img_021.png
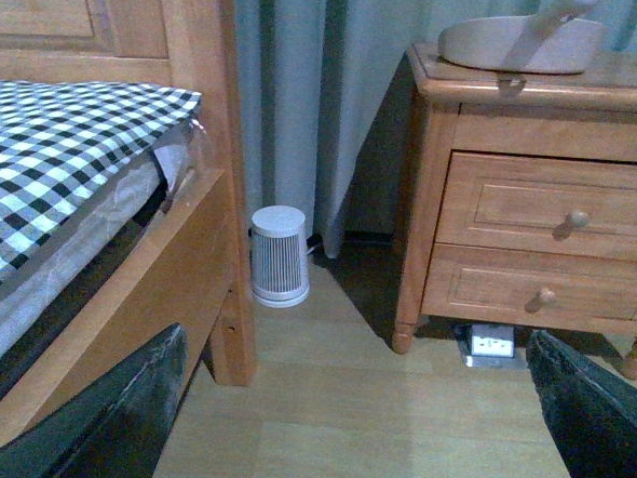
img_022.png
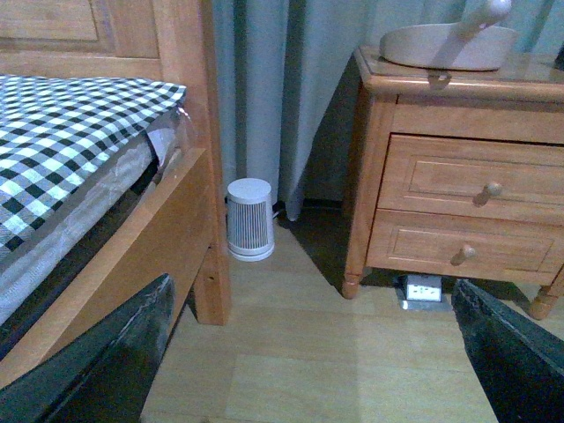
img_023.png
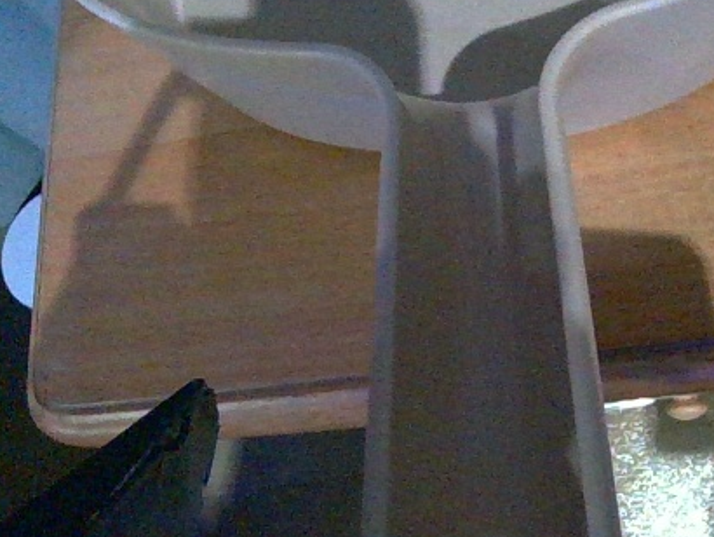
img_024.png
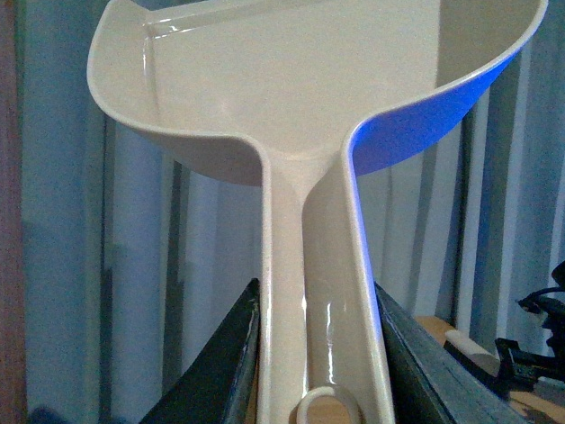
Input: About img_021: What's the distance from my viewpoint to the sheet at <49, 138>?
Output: It's 30.9 cm away.
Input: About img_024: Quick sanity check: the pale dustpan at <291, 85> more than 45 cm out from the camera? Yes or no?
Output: No.
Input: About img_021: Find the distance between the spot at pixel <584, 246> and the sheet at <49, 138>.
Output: I get 69.7 cm.
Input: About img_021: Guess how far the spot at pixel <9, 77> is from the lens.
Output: 50.9 cm, roughly.
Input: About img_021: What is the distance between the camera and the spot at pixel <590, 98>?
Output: Approximately 54.0 cm.
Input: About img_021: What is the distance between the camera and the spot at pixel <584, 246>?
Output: Looks like 65.3 cm.
